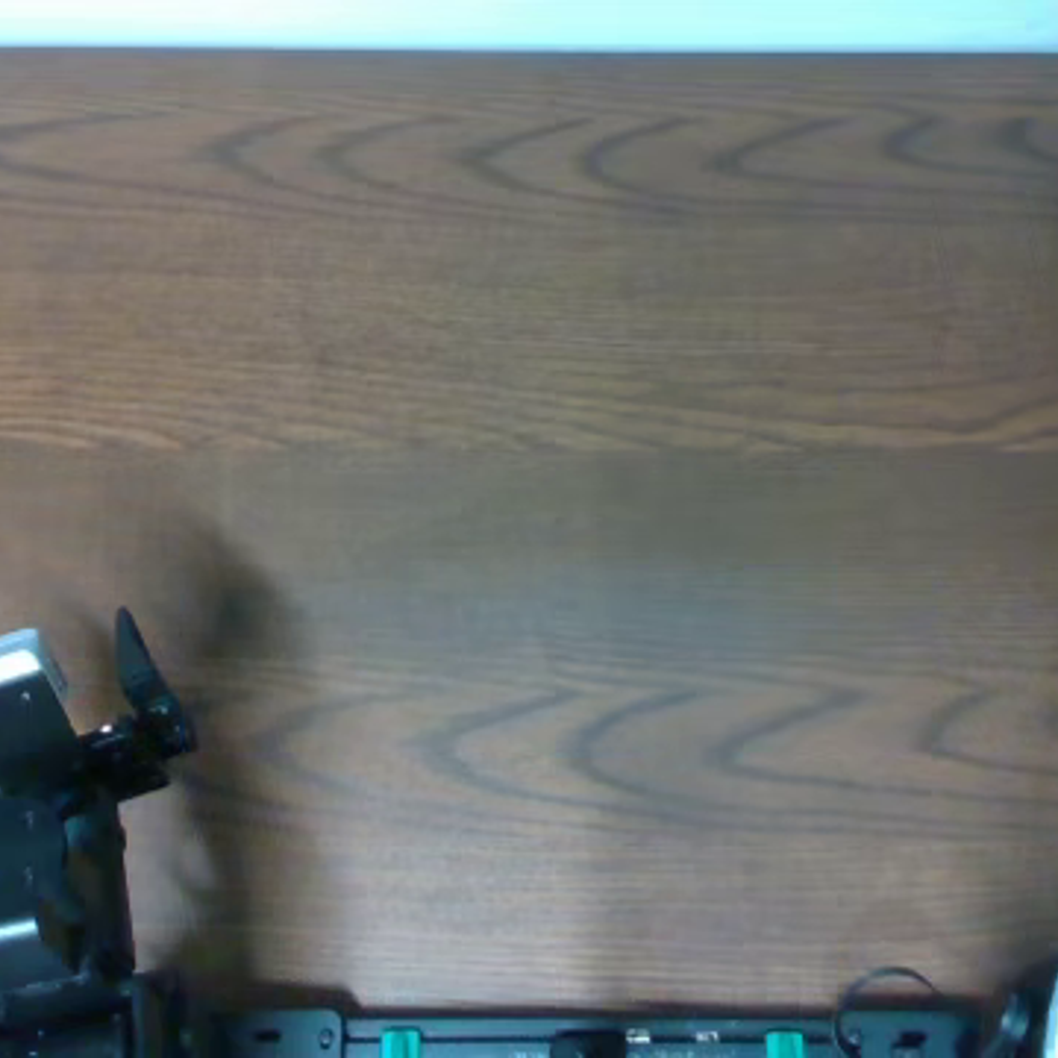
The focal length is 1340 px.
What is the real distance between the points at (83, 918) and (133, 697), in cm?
13.3
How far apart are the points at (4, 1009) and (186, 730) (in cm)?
17.4
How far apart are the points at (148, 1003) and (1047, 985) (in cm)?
45.2
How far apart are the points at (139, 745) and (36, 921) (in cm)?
14.5
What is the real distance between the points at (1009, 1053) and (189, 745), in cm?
47.3
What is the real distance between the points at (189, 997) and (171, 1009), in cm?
1.2
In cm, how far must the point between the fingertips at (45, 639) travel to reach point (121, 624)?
5.1
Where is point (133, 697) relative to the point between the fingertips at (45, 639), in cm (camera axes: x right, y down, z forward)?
6.8, 2.7, -5.4
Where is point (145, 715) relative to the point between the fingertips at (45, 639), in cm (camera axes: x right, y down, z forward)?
7.2, 3.7, -4.9
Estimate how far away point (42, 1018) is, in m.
0.632
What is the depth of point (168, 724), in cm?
73.1
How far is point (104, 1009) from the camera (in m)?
0.638
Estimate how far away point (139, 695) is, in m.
0.713
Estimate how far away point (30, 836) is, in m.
0.590
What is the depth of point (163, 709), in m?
0.721
